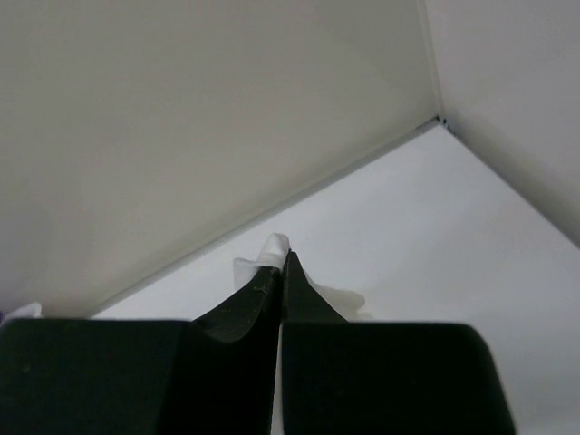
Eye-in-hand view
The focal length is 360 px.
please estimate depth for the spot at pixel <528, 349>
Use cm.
~41.4 centimeters
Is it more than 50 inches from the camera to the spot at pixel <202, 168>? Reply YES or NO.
NO
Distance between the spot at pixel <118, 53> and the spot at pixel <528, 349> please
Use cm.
~65.5 centimeters
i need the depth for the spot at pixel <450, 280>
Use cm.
~50.2 centimeters
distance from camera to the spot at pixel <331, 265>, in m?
~0.605 meters
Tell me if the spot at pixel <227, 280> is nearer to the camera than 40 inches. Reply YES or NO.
YES
